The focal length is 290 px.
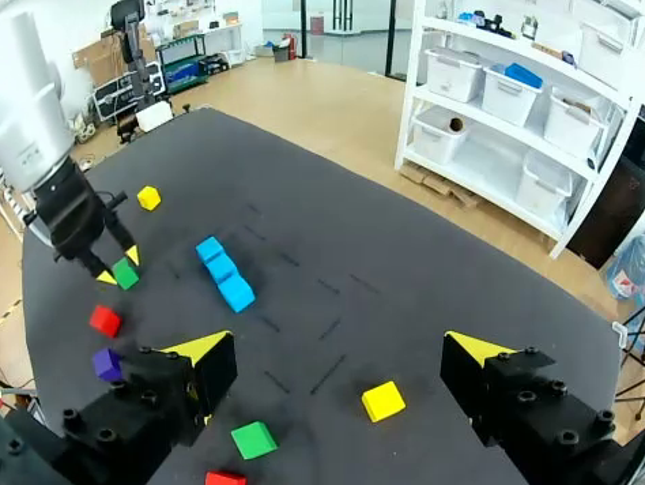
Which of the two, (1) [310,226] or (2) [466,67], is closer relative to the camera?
(1) [310,226]

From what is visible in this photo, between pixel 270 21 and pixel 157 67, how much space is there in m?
1.940

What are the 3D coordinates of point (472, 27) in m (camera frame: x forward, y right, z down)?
(0.928, 0.676, -1.009)

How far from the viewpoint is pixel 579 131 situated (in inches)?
32.06

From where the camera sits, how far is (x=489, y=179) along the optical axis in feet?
4.620

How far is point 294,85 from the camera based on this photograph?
2877 millimetres

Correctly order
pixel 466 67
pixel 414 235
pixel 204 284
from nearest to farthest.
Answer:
pixel 204 284 → pixel 414 235 → pixel 466 67

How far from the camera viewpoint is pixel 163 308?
0.340 m

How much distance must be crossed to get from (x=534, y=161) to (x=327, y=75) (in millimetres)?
2690

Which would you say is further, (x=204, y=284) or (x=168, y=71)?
(x=168, y=71)

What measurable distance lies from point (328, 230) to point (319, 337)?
16.5 centimetres

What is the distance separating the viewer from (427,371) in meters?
0.278

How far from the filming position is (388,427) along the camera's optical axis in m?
0.241

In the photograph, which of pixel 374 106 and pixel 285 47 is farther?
pixel 285 47

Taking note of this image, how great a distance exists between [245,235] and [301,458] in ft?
1.023

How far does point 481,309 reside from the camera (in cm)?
32.2

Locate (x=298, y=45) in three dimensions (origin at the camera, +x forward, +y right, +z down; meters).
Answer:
(3.524, -0.418, -2.888)

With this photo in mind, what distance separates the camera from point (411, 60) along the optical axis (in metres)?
1.226

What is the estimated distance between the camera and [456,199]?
61.01 inches

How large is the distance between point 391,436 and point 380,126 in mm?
2262

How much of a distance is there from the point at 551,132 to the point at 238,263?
1.385 metres

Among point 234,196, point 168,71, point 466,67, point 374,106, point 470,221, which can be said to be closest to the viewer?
point 234,196

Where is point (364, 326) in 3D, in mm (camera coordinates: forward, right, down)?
(321, 47, 97)
